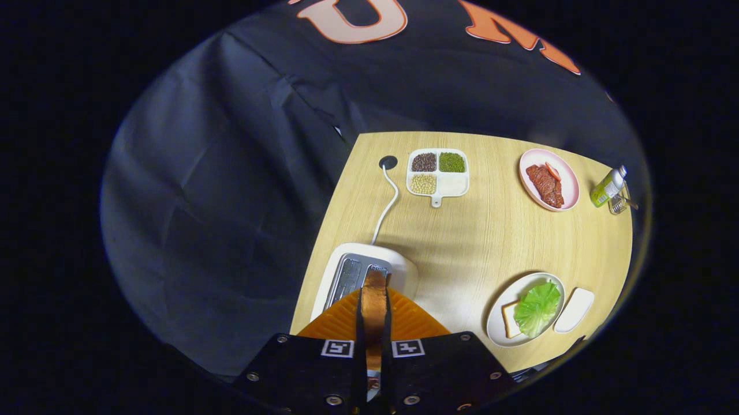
### Who's closer to the camera, the desk seen at x=491, y=230 or the spot at pixel x=259, y=306?
The desk seen at x=491, y=230.

### Depth reading at the toaster seen at x=403, y=271 in cm?
23.9 centimeters.

### From this vantage point, how far off is the spot at pixel x=377, y=217 in cm?
47.4 centimeters.

### Nearer to camera: the spot at pixel x=369, y=313, or the spot at pixel x=320, y=103?
The spot at pixel x=369, y=313.

